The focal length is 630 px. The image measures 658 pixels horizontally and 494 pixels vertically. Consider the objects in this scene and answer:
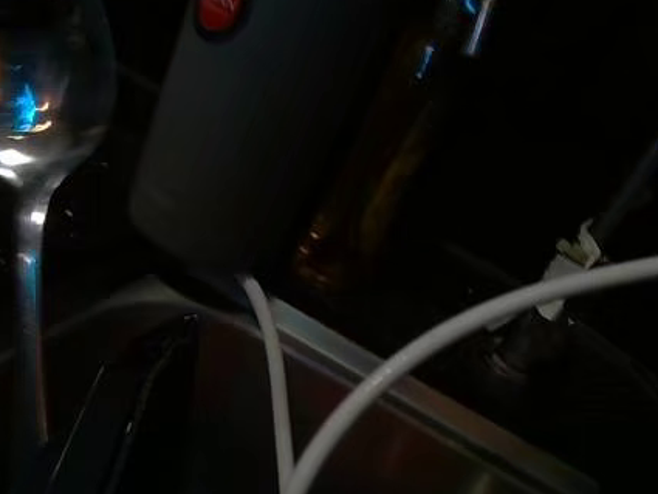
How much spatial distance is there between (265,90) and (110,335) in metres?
0.174

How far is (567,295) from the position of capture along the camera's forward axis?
307mm

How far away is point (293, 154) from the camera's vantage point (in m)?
0.378

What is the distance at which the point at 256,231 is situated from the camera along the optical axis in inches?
15.82

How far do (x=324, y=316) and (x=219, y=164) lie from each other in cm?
13.1

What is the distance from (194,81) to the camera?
14.17 inches

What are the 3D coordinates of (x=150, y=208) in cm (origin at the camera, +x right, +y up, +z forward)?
(-11.3, 2.5, 39.5)

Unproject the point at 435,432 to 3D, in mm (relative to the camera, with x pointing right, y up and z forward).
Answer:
(70, -122, 409)

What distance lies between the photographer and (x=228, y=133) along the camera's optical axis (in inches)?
14.30

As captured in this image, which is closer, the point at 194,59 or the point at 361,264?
the point at 194,59

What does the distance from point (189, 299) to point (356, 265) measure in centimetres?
12.0

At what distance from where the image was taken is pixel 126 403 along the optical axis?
0.254ft

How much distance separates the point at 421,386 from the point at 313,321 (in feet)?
0.281

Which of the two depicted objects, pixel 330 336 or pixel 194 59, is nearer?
pixel 194 59

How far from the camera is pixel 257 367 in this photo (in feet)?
1.380

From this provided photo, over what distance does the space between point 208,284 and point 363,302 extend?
0.112 meters

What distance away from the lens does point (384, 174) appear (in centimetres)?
41.2

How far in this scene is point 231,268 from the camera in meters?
0.412

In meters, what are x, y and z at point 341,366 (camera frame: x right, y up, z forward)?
(0.008, -0.079, 0.417)

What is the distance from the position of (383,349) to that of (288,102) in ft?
0.582

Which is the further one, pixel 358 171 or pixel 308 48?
pixel 358 171
